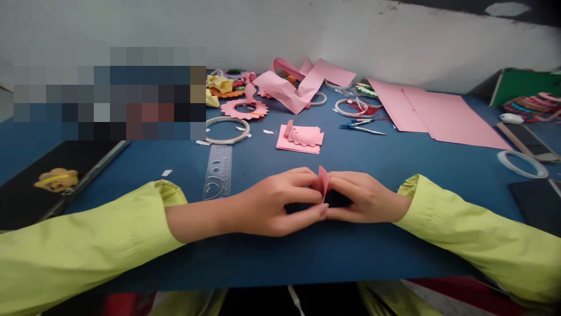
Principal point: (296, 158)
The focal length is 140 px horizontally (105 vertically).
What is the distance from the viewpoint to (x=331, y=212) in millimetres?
161

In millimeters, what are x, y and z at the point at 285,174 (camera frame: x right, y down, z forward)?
(-13, 26, 164)

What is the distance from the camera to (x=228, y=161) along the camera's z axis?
229 millimetres

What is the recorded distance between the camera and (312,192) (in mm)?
144

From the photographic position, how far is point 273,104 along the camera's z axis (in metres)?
0.339

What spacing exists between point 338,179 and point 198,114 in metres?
0.330

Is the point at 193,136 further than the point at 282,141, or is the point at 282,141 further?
the point at 193,136

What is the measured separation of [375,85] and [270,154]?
1.562 feet

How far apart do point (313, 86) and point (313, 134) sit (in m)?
0.199

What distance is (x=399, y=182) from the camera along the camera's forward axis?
0.778ft

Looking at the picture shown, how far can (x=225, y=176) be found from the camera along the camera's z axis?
0.212 m

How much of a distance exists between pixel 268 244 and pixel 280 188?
0.339ft

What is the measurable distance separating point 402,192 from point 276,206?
21.6 centimetres

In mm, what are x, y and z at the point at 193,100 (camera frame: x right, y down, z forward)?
(-222, -164, 295)

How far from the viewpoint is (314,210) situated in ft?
0.471

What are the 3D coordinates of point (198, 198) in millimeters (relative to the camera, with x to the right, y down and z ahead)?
(-135, 75, 189)

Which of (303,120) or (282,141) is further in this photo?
(303,120)

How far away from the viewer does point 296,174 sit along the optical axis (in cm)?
16.5

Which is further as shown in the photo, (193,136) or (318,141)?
(193,136)

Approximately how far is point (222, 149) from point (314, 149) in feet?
0.552

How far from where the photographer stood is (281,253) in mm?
167
